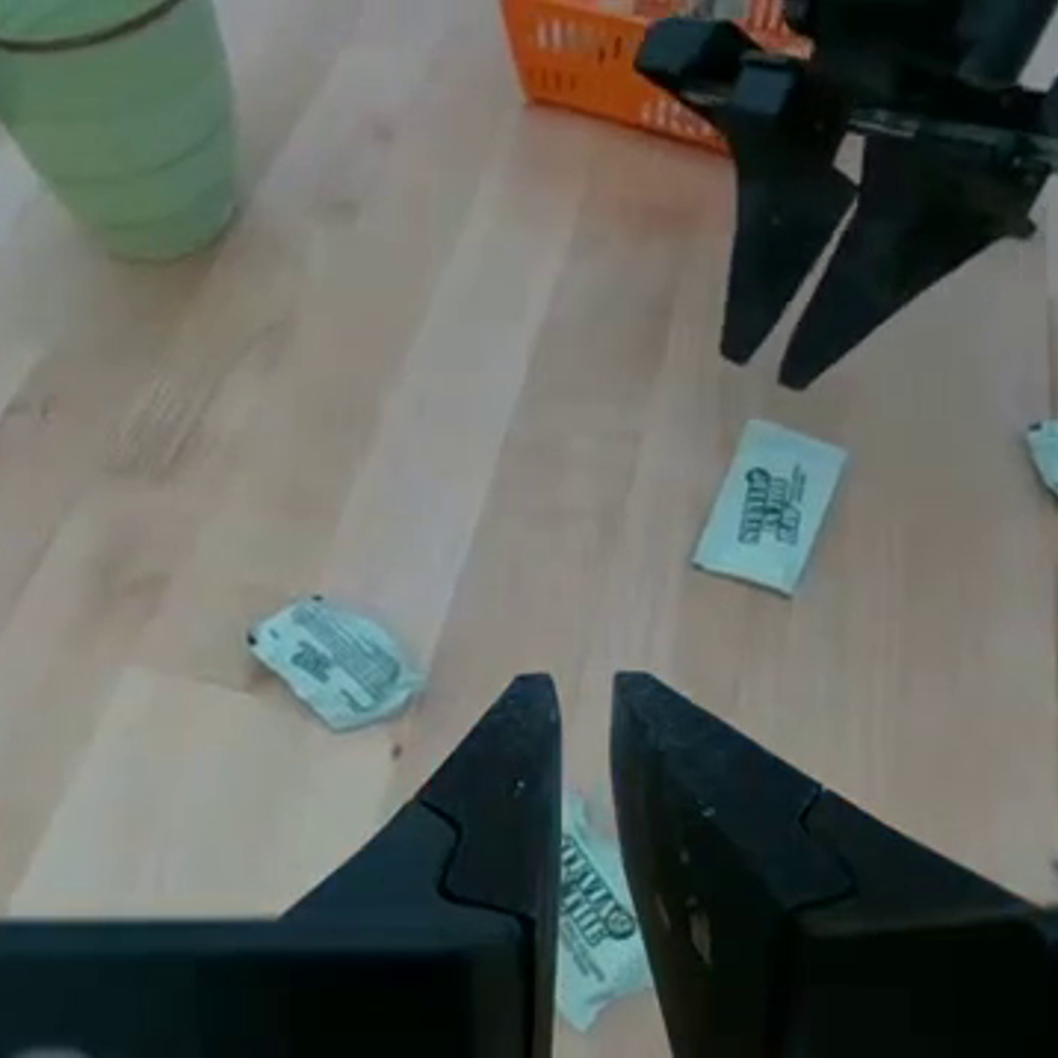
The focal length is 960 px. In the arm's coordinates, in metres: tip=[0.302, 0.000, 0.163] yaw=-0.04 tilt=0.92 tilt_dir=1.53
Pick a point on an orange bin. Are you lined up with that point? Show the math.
Orange bin: at (574, 81)
Going straight down, the gripper lands at: (524, 954)
Offset right in the picture ~ 0.027 m
Offset up in the picture ~ 0.348 m
Picture right, in the arm's axes = (cos(yaw), sin(yaw)) = (cos(-0.04), sin(-0.04)) = (0.999, -0.040)
Picture up, in the arm's axes = (-sin(yaw), cos(yaw)) = (0.040, 0.999)
Move = offset right * picture right + offset up * picture up = 0.027 * (0.999, -0.040) + 0.348 * (0.040, 0.999) = (0.041, 0.347) m
Target = tip + move = (0.302, 0.000) + (0.041, 0.347) = (0.343, 0.347) m
Distance to move = sqrt(0.041**2 + 0.347**2) = 0.349 m
Lined up (within 0.02 m)? 0.349 >= 0.02, so no
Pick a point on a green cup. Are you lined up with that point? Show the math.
Green cup: at (101, 66)
Going straight down, the gripper lands at: (524, 954)
Offset right in the picture ~ -0.136 m
Offset up in the picture ~ 0.253 m
Picture right, in the arm's axes = (cos(yaw), sin(yaw)) = (cos(-0.04), sin(-0.04)) = (0.999, -0.040)
Picture up, in the arm's axes = (-sin(yaw), cos(yaw)) = (0.040, 0.999)
Move = offset right * picture right + offset up * picture up = -0.136 * (0.999, -0.040) + 0.253 * (0.040, 0.999) = (-0.126, 0.258) m
Target = tip + move = (0.302, 0.000) + (-0.126, 0.258) = (0.176, 0.258) m
Distance to move = sqrt((-0.126)**2 + 0.258**2) = 0.287 m
Lined up (within 0.02 m)? 0.287 >= 0.02, so no
